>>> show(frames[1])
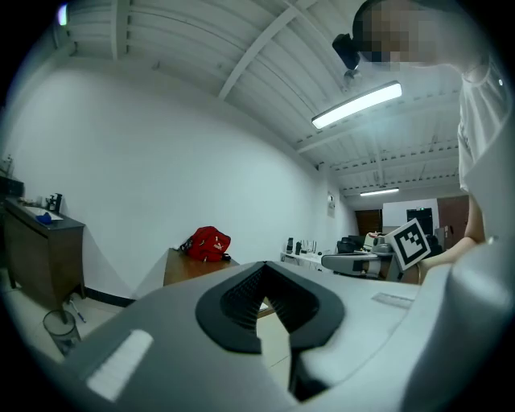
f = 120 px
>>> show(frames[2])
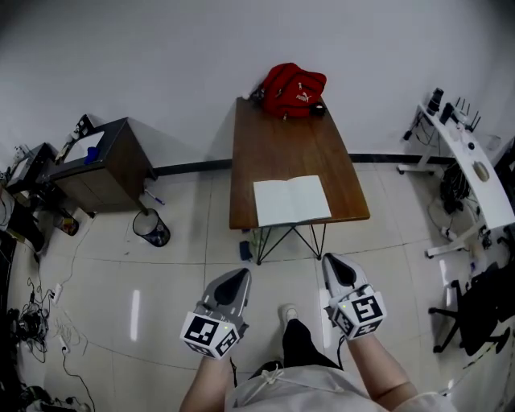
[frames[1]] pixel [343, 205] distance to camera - 12.9 feet
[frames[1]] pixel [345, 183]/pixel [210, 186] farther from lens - Pixel [345, 183]
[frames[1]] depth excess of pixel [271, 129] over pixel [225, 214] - 2.4 feet
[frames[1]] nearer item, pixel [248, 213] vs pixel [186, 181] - Pixel [186, 181]
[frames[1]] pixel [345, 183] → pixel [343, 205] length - 2.8 feet
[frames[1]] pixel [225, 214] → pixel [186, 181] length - 1.8 feet
